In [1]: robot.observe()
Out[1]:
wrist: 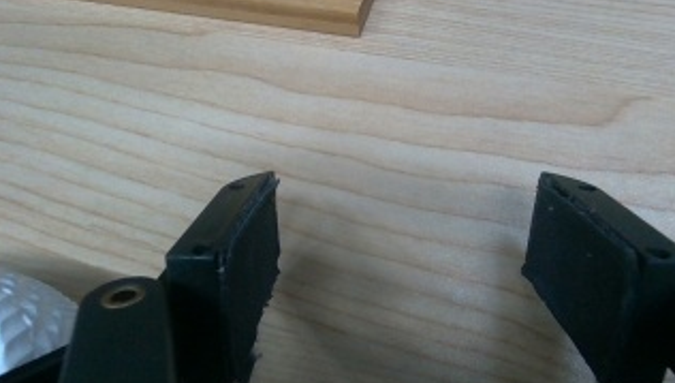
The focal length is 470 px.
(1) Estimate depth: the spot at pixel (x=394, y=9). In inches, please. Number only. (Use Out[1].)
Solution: 6.1
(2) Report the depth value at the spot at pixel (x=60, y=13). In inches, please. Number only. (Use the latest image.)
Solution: 6.7
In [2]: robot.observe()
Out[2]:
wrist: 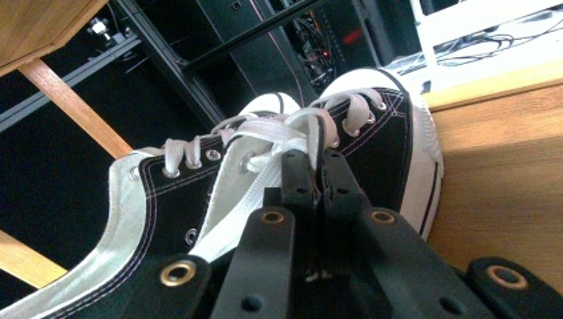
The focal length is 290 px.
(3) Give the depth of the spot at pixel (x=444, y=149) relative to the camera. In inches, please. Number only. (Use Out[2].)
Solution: 6.6
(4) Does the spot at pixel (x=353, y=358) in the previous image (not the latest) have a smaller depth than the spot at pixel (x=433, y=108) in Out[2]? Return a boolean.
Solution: True
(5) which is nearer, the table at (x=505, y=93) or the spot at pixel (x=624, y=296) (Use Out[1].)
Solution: spot at pixel (x=624, y=296)
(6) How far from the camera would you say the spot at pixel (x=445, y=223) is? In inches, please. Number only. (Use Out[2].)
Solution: 5.1
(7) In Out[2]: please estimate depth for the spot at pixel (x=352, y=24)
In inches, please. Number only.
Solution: 56.1
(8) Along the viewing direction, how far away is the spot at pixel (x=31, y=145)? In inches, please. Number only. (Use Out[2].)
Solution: 33.5
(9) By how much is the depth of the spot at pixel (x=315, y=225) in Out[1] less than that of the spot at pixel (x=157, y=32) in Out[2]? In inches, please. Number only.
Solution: 37.0
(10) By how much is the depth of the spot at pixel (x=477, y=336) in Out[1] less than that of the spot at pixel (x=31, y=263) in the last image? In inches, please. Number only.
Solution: 5.9
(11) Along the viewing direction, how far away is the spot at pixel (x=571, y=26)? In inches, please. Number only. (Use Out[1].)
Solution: 5.6
